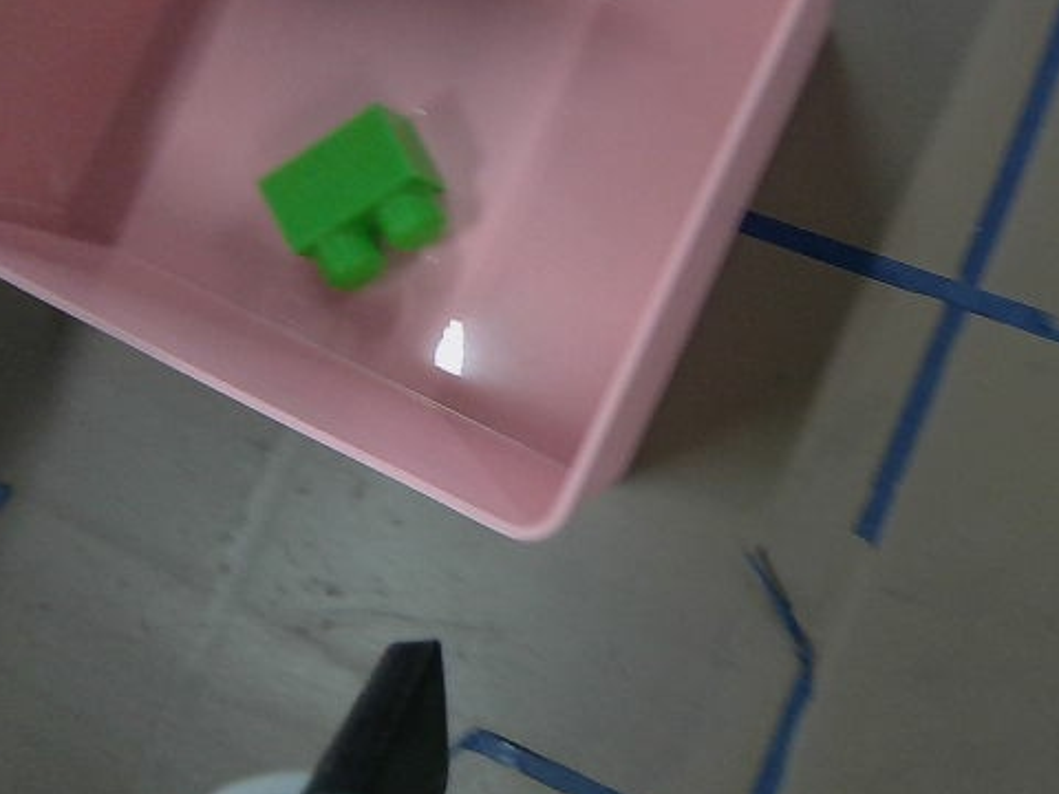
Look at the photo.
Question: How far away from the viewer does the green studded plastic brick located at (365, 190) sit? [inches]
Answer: It's 16.5 in away.

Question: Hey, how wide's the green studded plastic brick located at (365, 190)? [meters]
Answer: Best guess: 0.068 m.

